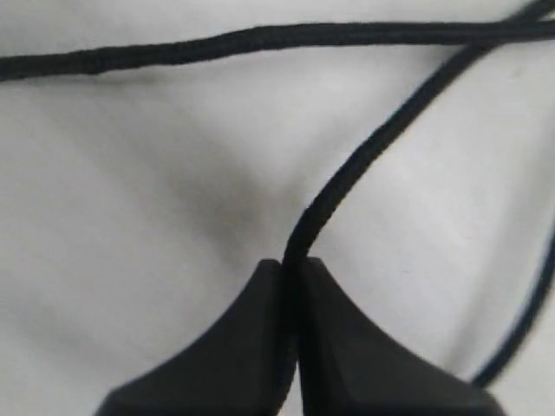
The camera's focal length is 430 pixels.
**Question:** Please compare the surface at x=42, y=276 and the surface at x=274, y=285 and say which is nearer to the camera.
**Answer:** surface at x=274, y=285

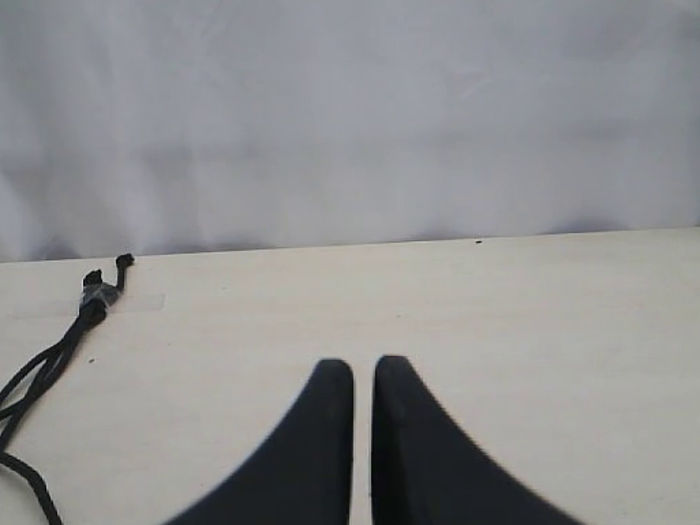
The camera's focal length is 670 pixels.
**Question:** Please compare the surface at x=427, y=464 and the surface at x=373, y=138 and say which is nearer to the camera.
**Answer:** surface at x=427, y=464

